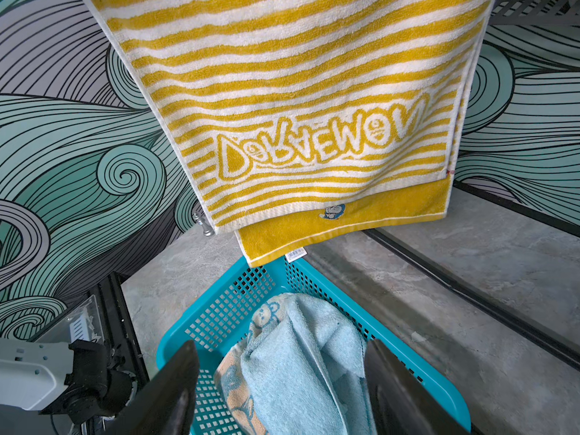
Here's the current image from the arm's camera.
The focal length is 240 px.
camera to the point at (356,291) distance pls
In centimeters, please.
The point at (356,291) sits about 47.0 cm away.
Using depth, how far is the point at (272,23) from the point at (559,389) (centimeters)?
Straight line: 53.1 cm.
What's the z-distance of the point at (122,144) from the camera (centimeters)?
It's roughly 52.9 cm from the lens.
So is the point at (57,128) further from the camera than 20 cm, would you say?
yep
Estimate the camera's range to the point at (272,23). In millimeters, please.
Around 203 mm.
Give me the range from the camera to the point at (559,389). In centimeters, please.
Around 33.9 cm.
